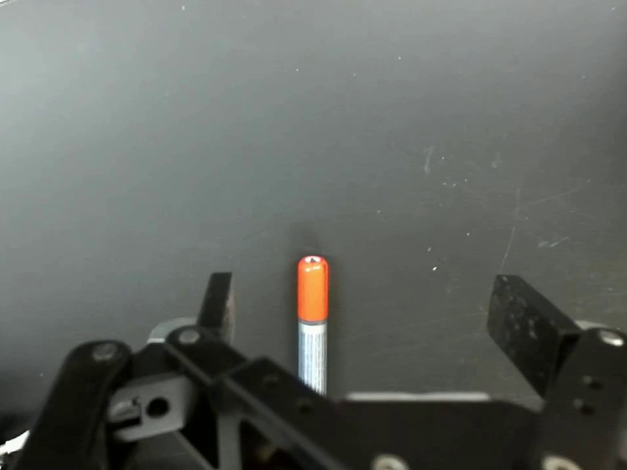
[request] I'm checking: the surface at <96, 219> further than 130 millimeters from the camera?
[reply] yes
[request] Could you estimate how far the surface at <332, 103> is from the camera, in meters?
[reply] Roughly 0.269 meters.
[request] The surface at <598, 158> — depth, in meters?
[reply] Looks like 0.289 meters.
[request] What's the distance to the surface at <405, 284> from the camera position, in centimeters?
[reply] Depth: 30.5 centimeters.
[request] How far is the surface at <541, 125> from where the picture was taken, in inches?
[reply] About 11.0 inches from the camera.
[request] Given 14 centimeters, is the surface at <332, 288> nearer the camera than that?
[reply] no
